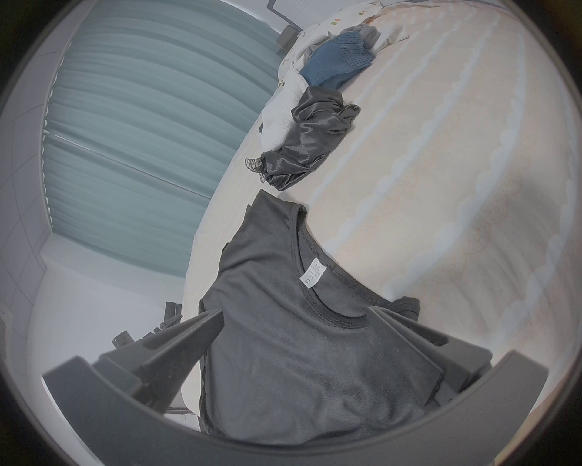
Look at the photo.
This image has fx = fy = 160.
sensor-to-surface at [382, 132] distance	0.154 m
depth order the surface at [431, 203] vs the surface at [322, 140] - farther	the surface at [322, 140]
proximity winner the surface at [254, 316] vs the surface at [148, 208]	the surface at [254, 316]
